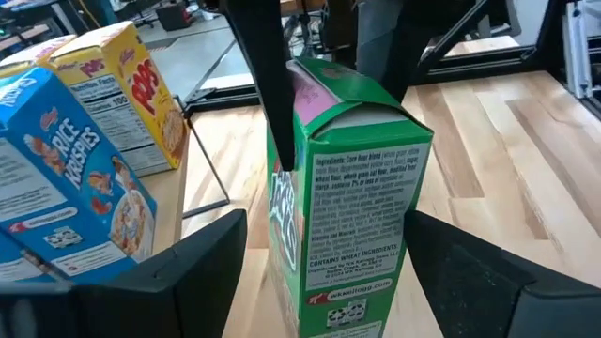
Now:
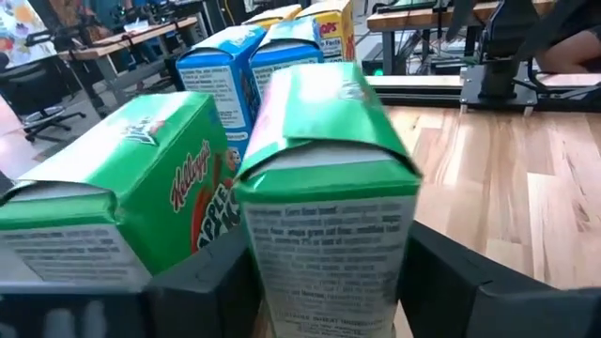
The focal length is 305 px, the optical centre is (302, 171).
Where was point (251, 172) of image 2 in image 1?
moved
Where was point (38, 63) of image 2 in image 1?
out of view
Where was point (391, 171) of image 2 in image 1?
moved
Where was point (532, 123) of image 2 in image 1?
hidden
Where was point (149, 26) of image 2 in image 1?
out of view
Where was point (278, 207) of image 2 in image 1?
moved
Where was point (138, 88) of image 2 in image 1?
out of view
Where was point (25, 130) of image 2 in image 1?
out of view
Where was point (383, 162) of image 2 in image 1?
moved
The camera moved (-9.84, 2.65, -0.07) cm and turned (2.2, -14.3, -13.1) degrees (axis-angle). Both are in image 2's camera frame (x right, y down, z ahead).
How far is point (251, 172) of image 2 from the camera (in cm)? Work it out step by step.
Same point in image 1: it moved, so can't triangulate
Depth ≈ 6.5 cm
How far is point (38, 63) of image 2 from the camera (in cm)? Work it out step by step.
Same point in image 1: out of view, so can't triangulate
Depth ≈ 373.8 cm
